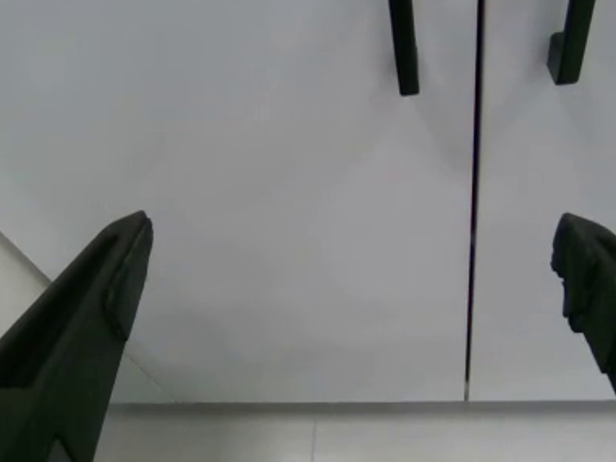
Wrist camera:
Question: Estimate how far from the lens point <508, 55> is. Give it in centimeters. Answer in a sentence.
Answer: In camera coordinates, point <508, 55> has a depth of 29.1 centimeters.

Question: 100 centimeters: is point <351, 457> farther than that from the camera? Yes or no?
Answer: No

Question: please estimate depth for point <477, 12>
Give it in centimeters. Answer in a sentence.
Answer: Relative to the camera, point <477, 12> sits at a depth of 27.6 centimeters.

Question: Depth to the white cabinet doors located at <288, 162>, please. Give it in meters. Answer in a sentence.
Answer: Seen from the camera, the white cabinet doors located at <288, 162> lies at a depth of 0.360 meters.

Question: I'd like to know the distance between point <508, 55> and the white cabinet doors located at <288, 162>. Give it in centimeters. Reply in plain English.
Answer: Straight-line distance, point <508, 55> to the white cabinet doors located at <288, 162>: 15.1 centimeters.

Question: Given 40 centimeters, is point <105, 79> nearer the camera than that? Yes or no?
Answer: Yes

